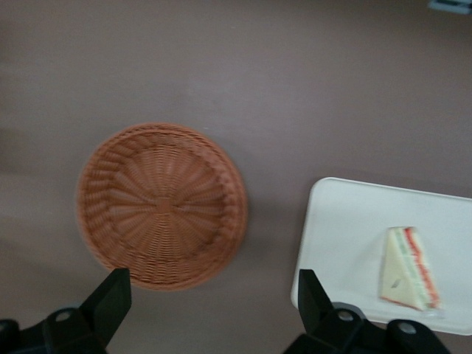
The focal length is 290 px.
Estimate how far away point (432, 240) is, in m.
0.53
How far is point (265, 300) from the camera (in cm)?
55.6
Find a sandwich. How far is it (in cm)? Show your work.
Position in the image: (410, 270)
Opposite edges: (409, 227), (409, 307)
Apparent span = 307 - 227 = 80 px
Physical span ~ 14.6 cm
Distance from the camera = focal length * physical span / apparent span = 290 * 14.6 / 80 = 52.9 cm
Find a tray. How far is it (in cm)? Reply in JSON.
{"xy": [346, 235], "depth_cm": 53.6}
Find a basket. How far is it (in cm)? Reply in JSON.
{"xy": [160, 207], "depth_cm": 52.3}
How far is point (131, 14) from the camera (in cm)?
49.7
